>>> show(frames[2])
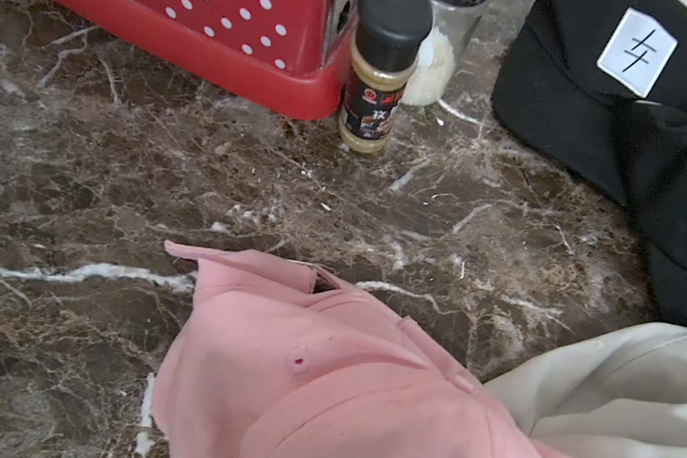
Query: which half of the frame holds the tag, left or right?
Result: Right
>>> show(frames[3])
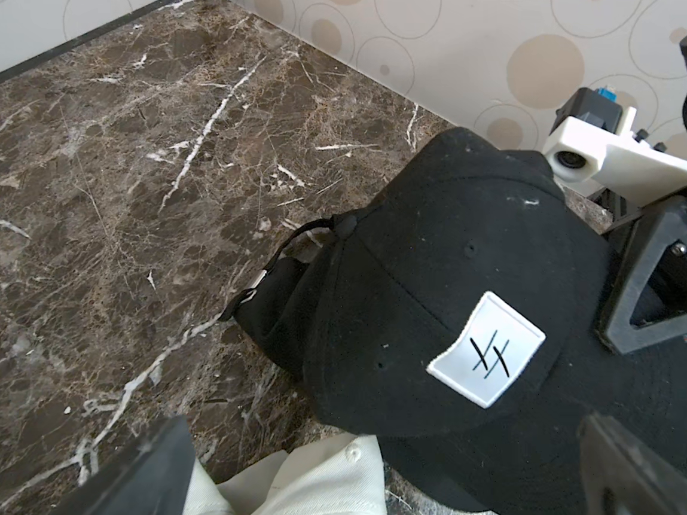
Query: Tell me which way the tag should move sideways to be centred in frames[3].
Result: Left
